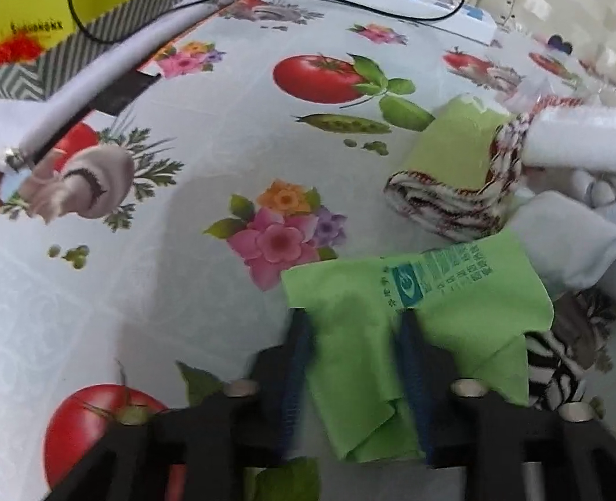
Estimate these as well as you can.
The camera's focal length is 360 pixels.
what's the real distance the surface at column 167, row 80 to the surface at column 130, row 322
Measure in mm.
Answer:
172 mm.
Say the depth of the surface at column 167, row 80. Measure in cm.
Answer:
21.6 cm.
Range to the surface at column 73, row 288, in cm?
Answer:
13.1 cm.
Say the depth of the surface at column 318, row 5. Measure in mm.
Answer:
329 mm.
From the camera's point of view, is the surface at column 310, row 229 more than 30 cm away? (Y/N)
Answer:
N.
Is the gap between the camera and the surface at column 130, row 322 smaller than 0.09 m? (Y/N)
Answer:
N.
